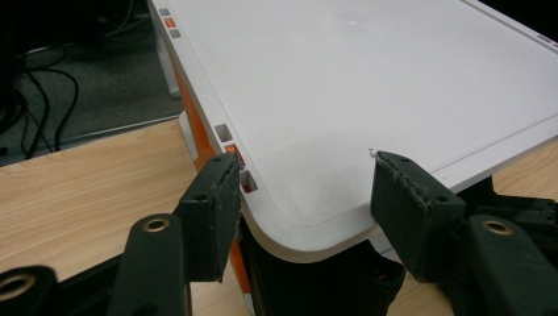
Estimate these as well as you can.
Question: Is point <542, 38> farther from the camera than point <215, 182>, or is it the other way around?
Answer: point <542, 38>

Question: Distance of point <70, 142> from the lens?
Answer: approx. 44.3 inches

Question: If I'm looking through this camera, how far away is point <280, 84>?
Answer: approx. 5.7 inches

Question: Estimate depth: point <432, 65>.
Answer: approx. 6.7 inches

